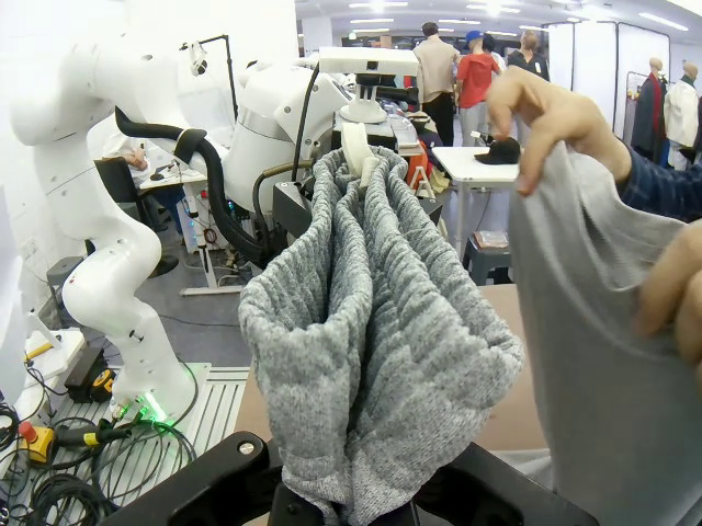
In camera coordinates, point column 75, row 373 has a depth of 81.2 centimetres.
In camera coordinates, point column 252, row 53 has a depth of 333.0 centimetres.
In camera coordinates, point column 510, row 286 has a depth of 87.2 centimetres.
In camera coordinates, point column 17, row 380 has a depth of 61.6 centimetres.
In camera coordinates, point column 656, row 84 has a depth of 264.3 centimetres.
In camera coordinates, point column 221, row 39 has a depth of 207.5 centimetres.
